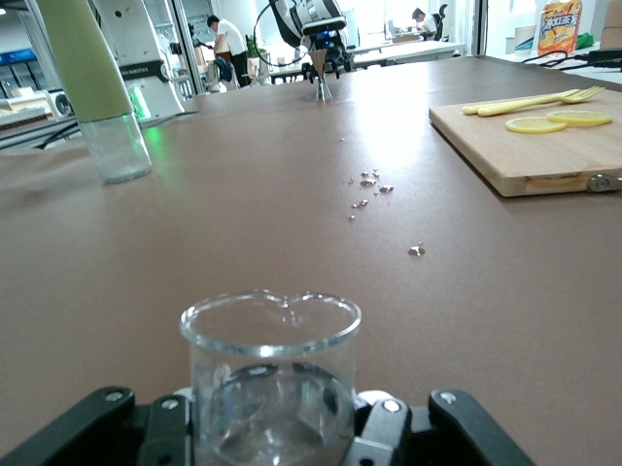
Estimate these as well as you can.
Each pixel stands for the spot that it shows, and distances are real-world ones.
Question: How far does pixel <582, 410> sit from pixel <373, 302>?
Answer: 10.0 centimeters

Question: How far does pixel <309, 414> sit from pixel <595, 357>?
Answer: 12.4 centimeters

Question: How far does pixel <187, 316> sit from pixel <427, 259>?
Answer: 14.6 centimeters

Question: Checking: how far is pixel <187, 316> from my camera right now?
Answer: 19.8 centimeters

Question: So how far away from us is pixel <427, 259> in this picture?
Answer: 23.6 centimeters

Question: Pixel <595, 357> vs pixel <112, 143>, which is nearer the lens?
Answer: pixel <595, 357>

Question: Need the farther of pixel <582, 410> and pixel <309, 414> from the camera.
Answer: pixel <582, 410>

